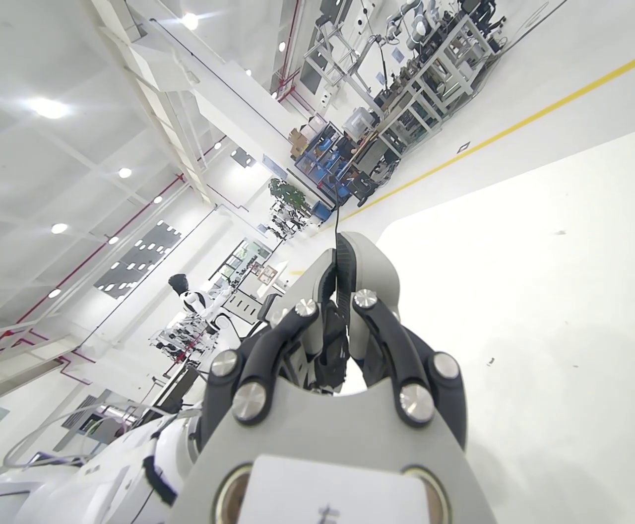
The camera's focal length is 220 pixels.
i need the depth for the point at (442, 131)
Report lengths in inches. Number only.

130.9

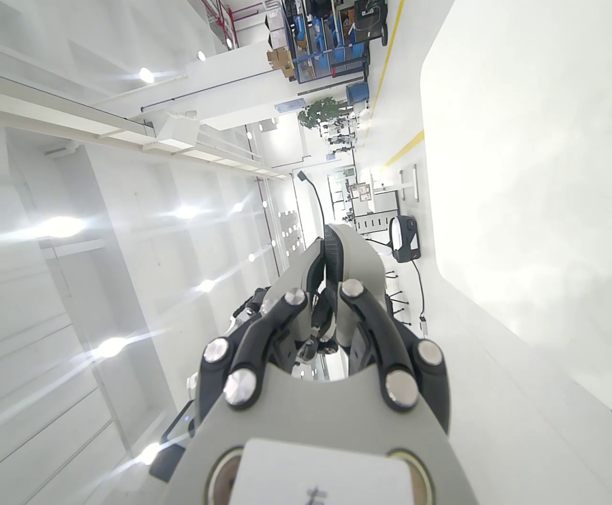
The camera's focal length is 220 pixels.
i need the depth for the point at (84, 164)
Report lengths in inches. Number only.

138.7

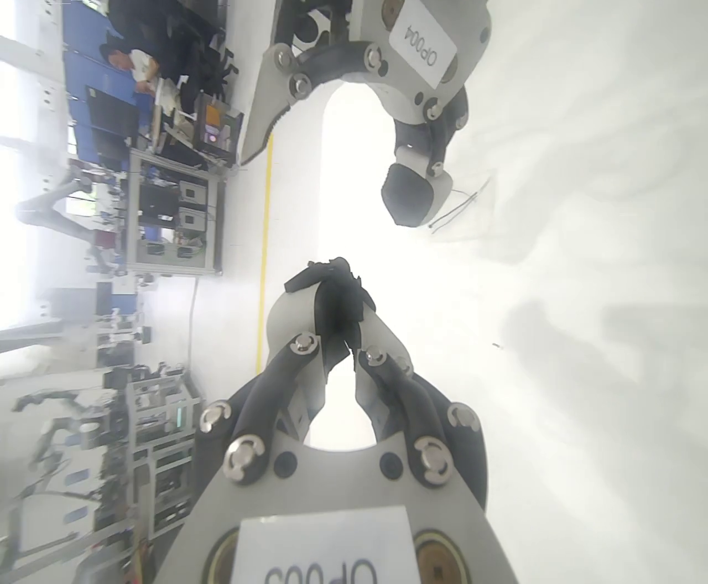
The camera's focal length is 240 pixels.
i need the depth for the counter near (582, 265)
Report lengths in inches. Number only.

10.2

